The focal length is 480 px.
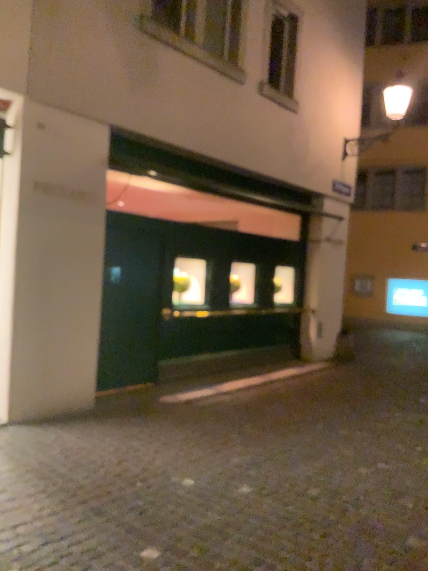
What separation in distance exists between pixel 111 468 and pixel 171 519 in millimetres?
920

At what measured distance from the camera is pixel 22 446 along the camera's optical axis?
409 centimetres

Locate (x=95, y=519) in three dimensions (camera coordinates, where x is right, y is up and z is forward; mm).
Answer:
(-733, -1501, 3020)

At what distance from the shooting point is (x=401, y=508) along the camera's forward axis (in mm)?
3305

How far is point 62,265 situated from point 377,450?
3.47 meters

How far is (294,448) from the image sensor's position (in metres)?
4.34

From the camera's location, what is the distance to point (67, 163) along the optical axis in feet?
16.1

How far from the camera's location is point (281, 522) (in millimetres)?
3023

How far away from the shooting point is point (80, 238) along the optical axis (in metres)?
5.00

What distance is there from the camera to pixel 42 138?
4836mm

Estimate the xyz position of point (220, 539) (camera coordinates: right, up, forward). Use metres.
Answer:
(0.04, -1.51, 2.80)

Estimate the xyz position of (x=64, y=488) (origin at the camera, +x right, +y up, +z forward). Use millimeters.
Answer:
(-1051, -1480, 3422)

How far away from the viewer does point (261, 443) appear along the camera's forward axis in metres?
4.45

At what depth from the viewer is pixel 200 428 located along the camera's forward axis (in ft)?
15.8
